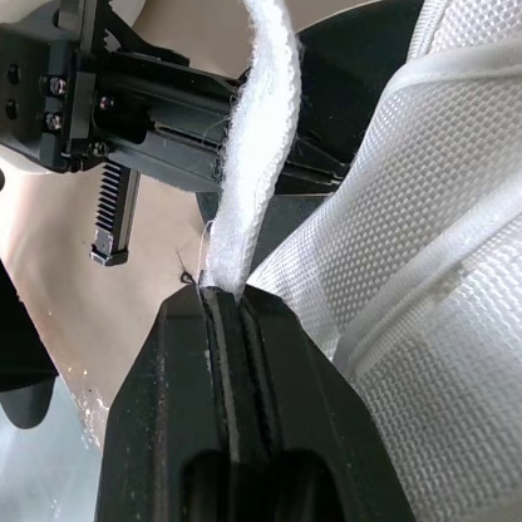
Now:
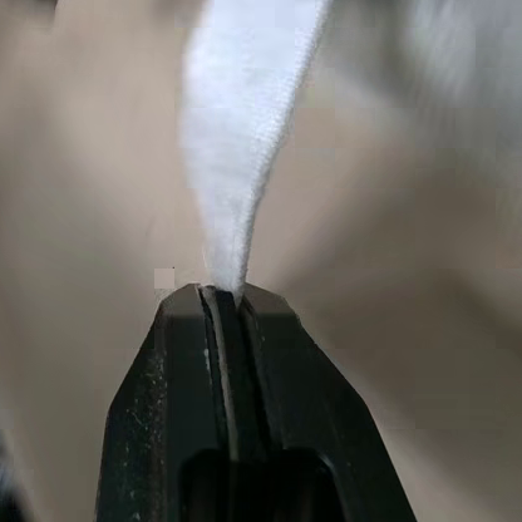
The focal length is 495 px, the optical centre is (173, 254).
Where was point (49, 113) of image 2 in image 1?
[127, 270]
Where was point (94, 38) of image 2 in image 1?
[149, 211]
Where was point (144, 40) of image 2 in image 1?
[187, 222]
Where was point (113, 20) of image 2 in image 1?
[161, 198]
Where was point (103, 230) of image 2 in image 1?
hidden
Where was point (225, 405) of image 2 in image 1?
on the gripper
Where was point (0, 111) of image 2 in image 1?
[91, 259]
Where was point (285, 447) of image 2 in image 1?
on the gripper
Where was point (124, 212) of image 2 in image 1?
hidden
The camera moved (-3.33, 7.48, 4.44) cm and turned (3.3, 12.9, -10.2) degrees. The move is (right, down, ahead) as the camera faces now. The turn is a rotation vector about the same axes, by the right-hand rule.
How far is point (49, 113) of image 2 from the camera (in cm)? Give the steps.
Match in image 1: (127, 270)
Lens distortion: small
Corrected for the turn = (127, 270) rotated by (-3.3, -12.9, 10.2) degrees = (6, 281)
Parallax in y = 281 - 113 = 168 px
Pixels from centre = 281 - 254 = 27 px
Depth = (focal length * move down - pixels from centre * move ahead) / parallax = (495 * 7.48 - 27 * 4.44) / 168 = (3702.6 - 119.88) / 168 = 3582.72 / 168 = 21.3 cm
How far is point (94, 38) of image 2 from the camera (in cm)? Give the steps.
Match in image 1: (149, 211)
Lens distortion: small
Corrected for the turn = (149, 211) rotated by (-3.3, -12.9, 10.2) degrees = (41, 225)
Parallax in y = 225 - 38 = 187 px
Pixels from centre = 225 - 254 = -29 px
Depth = (focal length * move down - pixels from centre * move ahead) / parallax = (495 * 7.48 - (-29) * 4.44) / 187 = (3702.6 - (-128.76)) / 187 = 3831.36 / 187 = 20.5 cm
